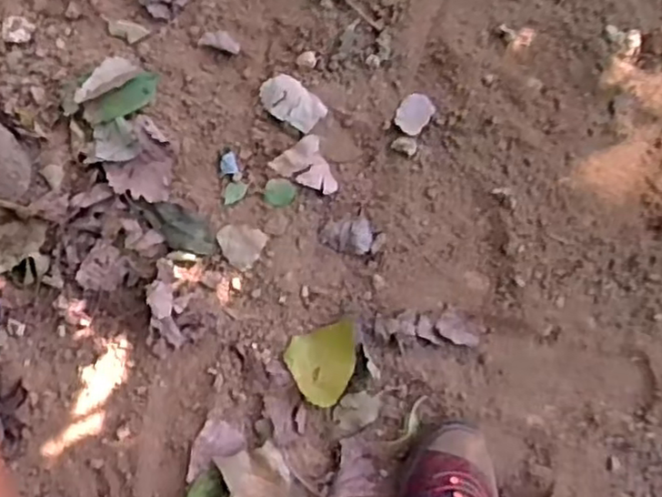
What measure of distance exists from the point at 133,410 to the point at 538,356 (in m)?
0.396

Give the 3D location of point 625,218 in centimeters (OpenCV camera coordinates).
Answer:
(30.0, -3.3, 75.2)

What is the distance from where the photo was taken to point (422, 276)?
0.701 metres

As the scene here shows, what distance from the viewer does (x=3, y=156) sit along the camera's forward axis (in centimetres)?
60.7

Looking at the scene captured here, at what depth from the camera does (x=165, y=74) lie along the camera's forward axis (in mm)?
704

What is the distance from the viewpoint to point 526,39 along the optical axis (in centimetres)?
76.3

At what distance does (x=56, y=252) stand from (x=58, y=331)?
0.080m

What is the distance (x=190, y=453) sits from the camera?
650mm

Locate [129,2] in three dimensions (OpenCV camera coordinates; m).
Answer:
(-0.220, -0.269, 0.715)

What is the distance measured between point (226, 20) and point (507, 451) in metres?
0.519

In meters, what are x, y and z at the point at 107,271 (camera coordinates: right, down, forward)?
(-0.222, 0.023, 0.659)

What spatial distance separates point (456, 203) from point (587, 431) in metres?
0.246

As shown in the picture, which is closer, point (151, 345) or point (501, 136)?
point (151, 345)

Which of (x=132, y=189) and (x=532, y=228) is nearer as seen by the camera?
(x=132, y=189)

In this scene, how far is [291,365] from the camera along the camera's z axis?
66.8 cm

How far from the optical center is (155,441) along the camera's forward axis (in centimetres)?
65.3

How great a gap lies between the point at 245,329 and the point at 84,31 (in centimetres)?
36.2

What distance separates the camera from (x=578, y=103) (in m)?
0.757

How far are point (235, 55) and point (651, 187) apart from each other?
0.456m

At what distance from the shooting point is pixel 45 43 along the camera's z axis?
69.7 centimetres
